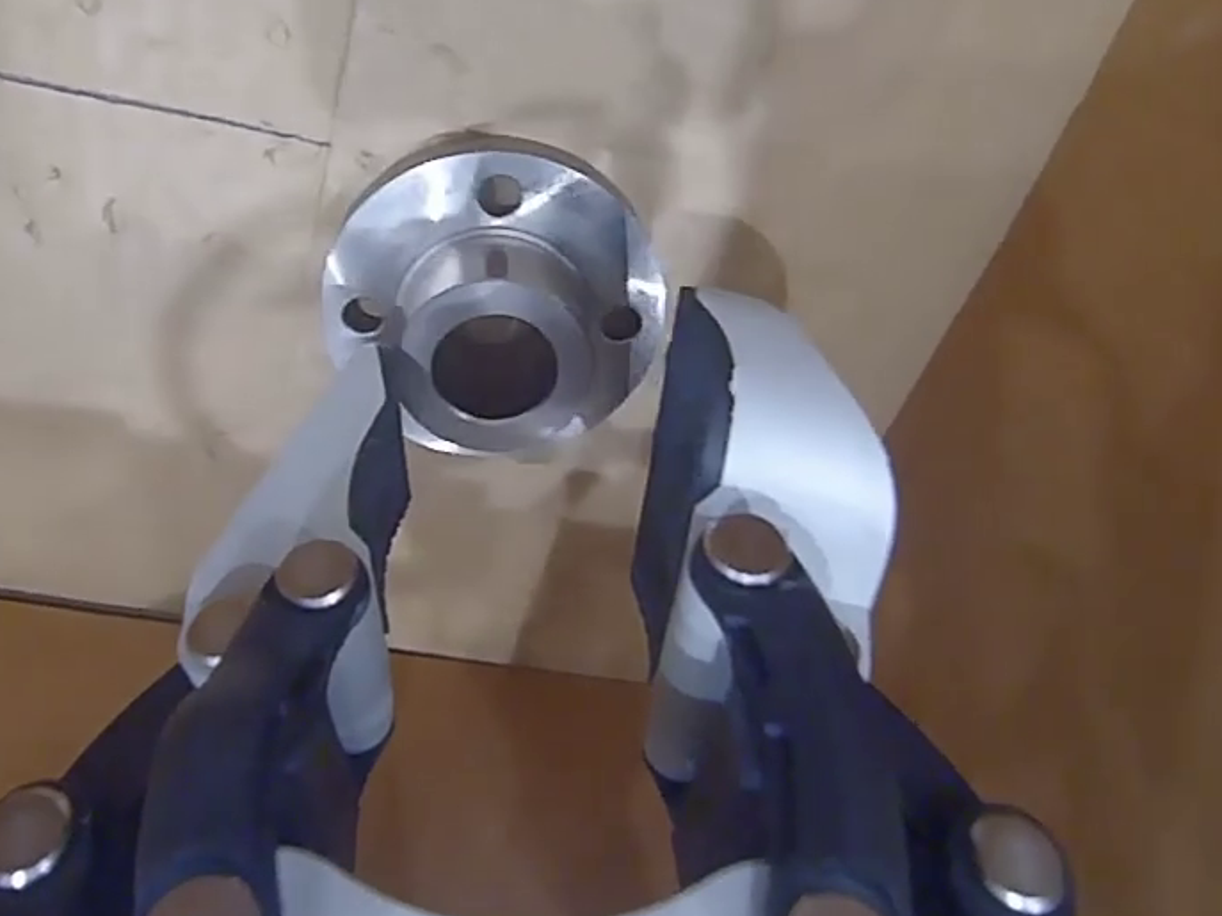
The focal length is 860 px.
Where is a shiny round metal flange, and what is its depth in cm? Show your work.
Pixel: (513, 283)
Edge pixels: (381, 178), (611, 413)
Apparent size = sqrt((611 - 381)**2 + (413 - 178)**2) = 329 px
True size ~ 5.2 cm
Depth = focal length * true size / apparent size = 860 * 5.2 / 329 = 13.6 cm
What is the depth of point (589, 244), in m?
0.135
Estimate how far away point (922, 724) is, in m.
0.145
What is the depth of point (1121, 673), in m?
0.109
